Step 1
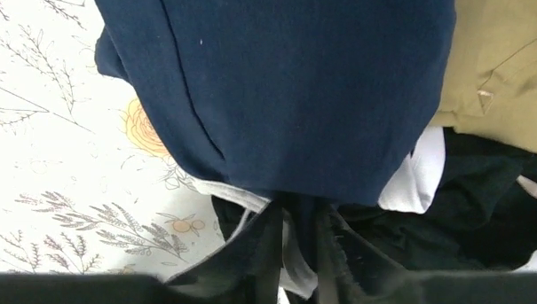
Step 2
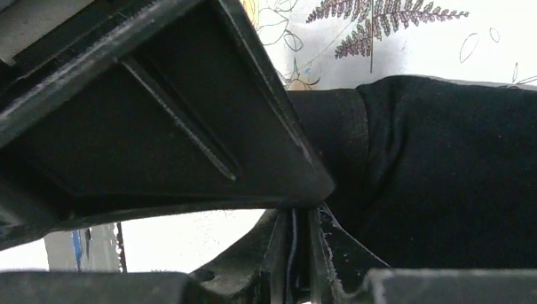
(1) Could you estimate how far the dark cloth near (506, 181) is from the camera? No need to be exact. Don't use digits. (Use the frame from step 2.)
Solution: five inches
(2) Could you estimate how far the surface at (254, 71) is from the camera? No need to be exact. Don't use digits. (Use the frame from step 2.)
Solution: four inches
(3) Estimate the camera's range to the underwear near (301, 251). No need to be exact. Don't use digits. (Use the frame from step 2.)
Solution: five inches
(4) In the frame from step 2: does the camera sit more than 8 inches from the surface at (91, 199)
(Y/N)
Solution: N
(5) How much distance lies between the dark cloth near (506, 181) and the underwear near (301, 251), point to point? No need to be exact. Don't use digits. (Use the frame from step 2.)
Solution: three inches
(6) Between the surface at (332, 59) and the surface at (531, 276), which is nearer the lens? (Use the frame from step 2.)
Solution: the surface at (531, 276)
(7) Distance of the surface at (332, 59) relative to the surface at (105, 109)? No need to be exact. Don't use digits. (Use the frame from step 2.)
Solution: four inches
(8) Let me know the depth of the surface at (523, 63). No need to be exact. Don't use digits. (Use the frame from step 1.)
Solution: seven inches
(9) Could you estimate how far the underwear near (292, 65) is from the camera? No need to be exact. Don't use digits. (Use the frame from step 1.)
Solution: four inches
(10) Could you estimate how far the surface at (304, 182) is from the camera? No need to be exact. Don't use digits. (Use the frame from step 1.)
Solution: five inches
